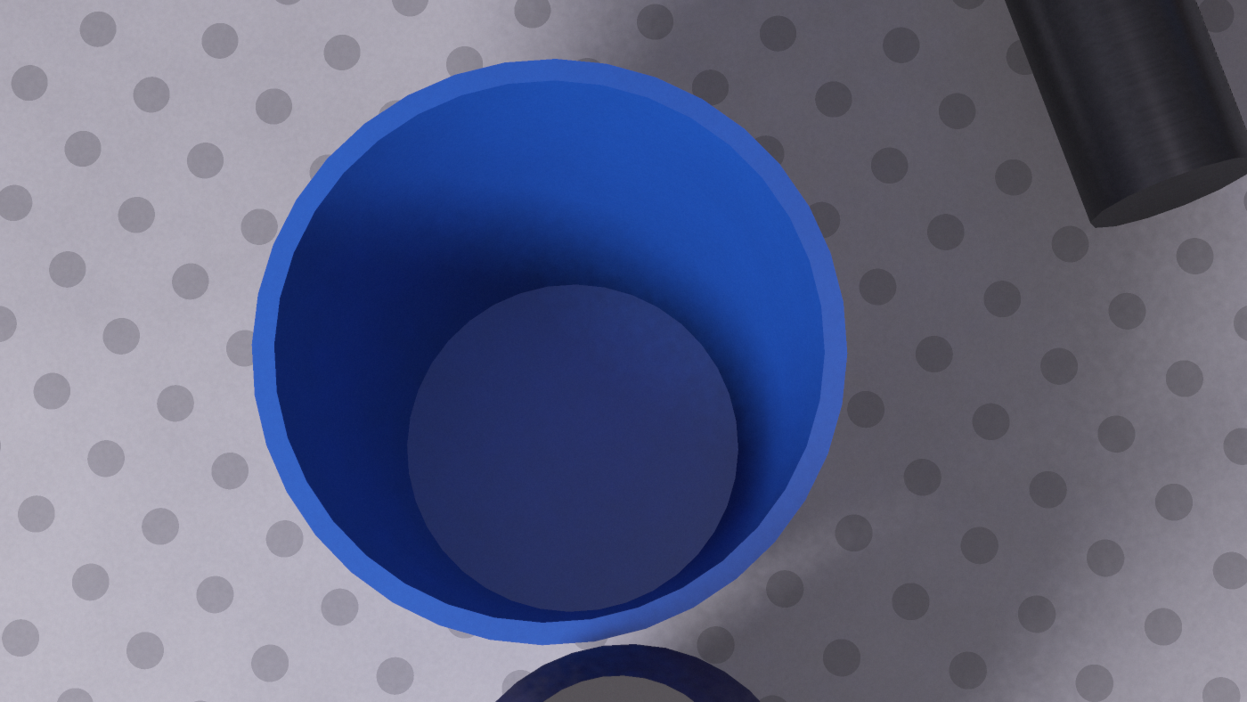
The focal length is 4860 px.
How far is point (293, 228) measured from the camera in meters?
0.65

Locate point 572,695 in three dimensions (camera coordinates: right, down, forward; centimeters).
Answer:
(-0.6, 4.2, 59.6)

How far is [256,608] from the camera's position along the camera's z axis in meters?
0.73

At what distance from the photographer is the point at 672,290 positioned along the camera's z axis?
0.72 m

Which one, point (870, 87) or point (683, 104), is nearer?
point (683, 104)

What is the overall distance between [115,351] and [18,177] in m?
0.03

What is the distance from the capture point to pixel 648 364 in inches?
28.80

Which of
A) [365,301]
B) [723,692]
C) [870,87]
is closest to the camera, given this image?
[723,692]

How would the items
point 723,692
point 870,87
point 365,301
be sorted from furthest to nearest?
1. point 870,87
2. point 365,301
3. point 723,692

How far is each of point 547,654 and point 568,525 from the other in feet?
0.06

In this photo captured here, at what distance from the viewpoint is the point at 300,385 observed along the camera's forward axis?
664 mm

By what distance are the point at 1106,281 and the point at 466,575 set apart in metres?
0.11

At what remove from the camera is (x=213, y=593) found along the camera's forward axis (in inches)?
28.79

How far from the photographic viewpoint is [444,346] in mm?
733

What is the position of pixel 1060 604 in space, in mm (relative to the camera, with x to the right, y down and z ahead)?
(65, 38, 727)

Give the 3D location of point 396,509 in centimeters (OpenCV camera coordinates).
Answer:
(-3.3, 2.3, 70.8)

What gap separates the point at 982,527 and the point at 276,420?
0.427ft

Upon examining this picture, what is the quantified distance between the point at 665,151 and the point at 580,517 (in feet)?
0.26

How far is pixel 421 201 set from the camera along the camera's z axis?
682 millimetres

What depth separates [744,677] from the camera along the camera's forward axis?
727 mm

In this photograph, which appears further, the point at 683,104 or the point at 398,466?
the point at 398,466

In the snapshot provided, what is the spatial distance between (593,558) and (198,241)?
0.08m
